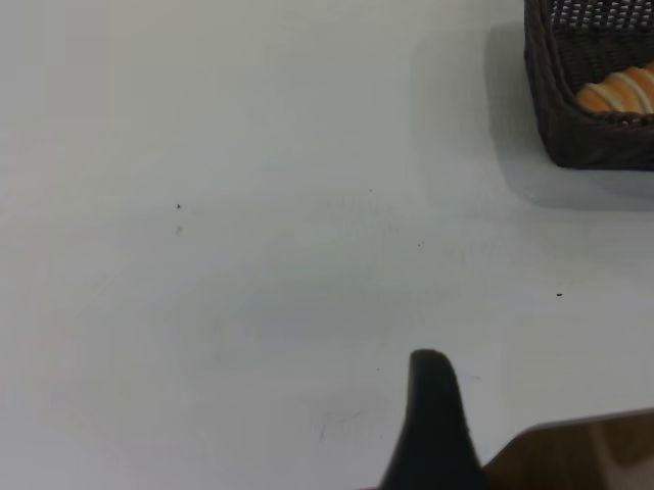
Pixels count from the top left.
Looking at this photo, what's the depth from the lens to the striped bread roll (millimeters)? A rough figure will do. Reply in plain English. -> Somewhere near 474 millimeters.
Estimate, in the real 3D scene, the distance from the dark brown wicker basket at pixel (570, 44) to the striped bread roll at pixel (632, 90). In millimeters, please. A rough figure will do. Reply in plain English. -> Looks like 109 millimeters.
